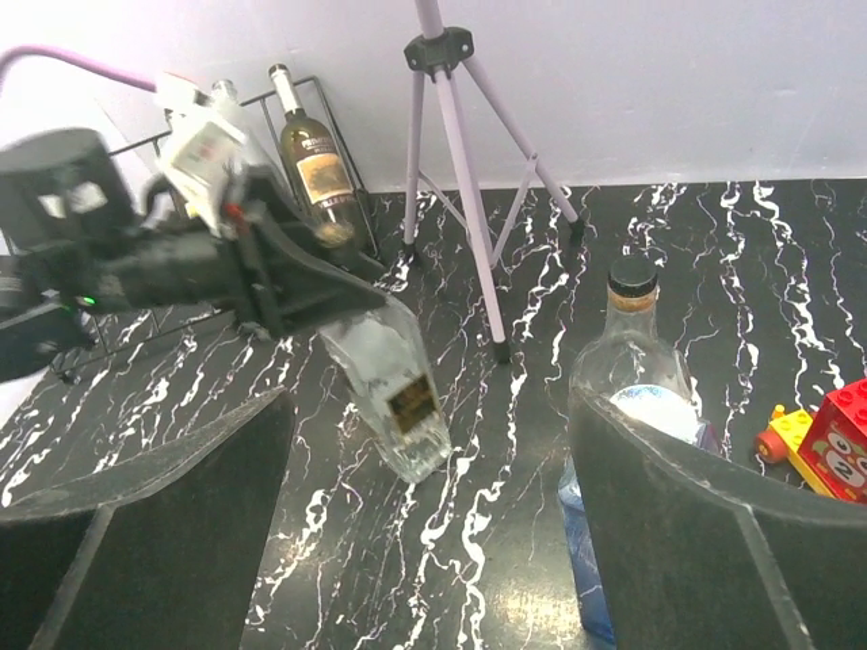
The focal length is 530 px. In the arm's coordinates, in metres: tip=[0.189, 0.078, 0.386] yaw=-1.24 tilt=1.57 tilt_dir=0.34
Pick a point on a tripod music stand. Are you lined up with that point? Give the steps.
Tripod music stand: pixel (454, 137)
Spot straight below the gripper: (549, 646)
Offset right in the image ≈ -0.015 m
Offset up in the image ≈ 0.372 m
Image right, in the arm's axes = (cos(yaw), sin(yaw)) = (cos(-1.24), sin(-1.24)) = (0.325, -0.946)
Image up, in the arm's axes = (-sin(yaw), cos(yaw)) = (0.946, 0.325)
Move = offset right × image right + offset up × image up = -0.015 × (0.325, -0.946) + 0.372 × (0.946, 0.325) = (0.347, 0.135) m
Goal = tip + move = (0.189, 0.078) + (0.347, 0.135) = (0.536, 0.213) m
Distance to move = √(0.347² + 0.135²) = 0.372 m
Lined up (within 0.02 m)? 0.372 ≥ 0.02, so no
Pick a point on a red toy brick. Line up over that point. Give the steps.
Red toy brick: pixel (832, 439)
Spot straight below the gripper: (549, 646)
Offset right in the image ≈ 0.231 m
Offset up in the image ≈ 0.111 m
Image right, in the arm's axes = (cos(yaw), sin(yaw)) = (cos(-1.24), sin(-1.24)) = (0.325, -0.946)
Image up, in the arm's axes = (-sin(yaw), cos(yaw)) = (0.946, 0.325)
Move = offset right × image right + offset up × image up = 0.231 × (0.325, -0.946) + 0.111 × (0.946, 0.325) = (0.180, -0.182) m
Goal = tip + move = (0.189, 0.078) + (0.180, -0.182) = (0.369, -0.104) m
Distance to move = √(0.180² + (-0.182)²) = 0.256 m
Already lined up (within 0.02 m)? 0.256 ≥ 0.02, so no
